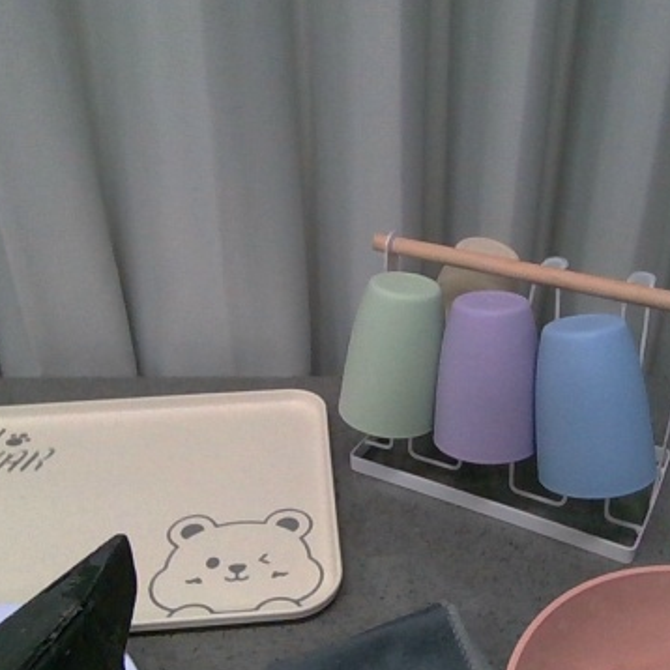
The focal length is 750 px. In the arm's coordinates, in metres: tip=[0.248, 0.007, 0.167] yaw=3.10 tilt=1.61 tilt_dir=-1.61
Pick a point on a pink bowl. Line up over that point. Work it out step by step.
Pink bowl: at (590, 624)
Spot straight below the gripper: below the image
Offset right in the image ≈ 0.096 m
Offset up in the image ≈ 0.193 m
Image right, in the arm's axes = (cos(yaw), sin(yaw)) = (cos(3.10), sin(3.10)) = (-0.999, 0.042)
Image up, in the arm's axes = (-sin(yaw), cos(yaw)) = (-0.042, -0.999)
Move = offset right × image right + offset up × image up = 0.096 × (-0.999, 0.042) + 0.193 × (-0.042, -0.999) = (-0.104, -0.189) m
Target = tip + move = (0.248, 0.007) + (-0.104, -0.189) = (0.144, -0.182) m
Distance to move = √((-0.104)² + (-0.189)²) = 0.216 m
Lined up before moving (within 0.02 m)? 0.216 ≥ 0.02, so no
